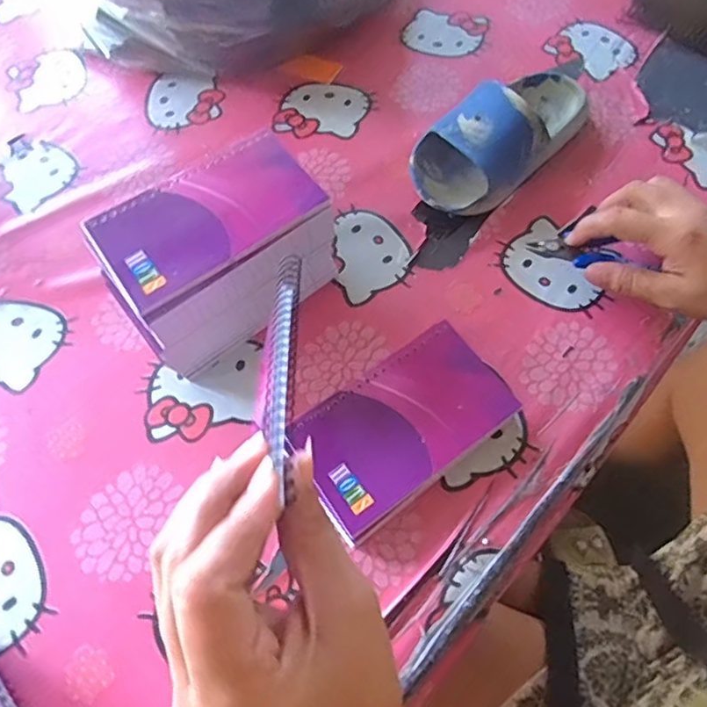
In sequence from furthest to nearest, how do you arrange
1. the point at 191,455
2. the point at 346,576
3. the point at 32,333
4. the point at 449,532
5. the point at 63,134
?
the point at 63,134
the point at 32,333
the point at 191,455
the point at 449,532
the point at 346,576

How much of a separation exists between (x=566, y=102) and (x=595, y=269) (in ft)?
0.59

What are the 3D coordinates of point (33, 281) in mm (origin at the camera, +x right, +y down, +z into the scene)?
(-242, -56, 471)

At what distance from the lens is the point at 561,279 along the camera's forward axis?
0.42 metres

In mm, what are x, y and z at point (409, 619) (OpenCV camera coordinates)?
(32, 147, 337)

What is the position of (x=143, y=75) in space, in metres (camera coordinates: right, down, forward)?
(-0.198, -0.263, 0.564)

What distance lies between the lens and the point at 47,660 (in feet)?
1.16

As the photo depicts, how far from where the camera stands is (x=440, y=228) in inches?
17.76

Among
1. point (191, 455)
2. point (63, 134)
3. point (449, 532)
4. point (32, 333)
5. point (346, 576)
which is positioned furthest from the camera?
point (63, 134)

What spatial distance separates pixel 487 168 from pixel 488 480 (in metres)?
0.23

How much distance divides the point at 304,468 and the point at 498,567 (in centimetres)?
18.0

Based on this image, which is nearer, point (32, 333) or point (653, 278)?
point (653, 278)

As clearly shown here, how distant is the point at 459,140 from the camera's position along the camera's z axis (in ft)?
1.45

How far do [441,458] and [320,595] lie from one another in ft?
0.55

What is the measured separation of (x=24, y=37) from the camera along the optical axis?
61.6 cm

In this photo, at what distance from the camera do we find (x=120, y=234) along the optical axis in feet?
1.19

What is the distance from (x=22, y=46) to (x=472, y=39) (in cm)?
45.3

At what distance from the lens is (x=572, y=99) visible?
18.81 inches

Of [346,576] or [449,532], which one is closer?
[346,576]

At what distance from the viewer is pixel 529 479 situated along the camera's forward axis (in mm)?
362

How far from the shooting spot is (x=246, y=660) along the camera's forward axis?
17.7 centimetres

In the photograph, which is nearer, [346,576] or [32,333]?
[346,576]

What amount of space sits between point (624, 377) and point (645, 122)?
0.25 meters
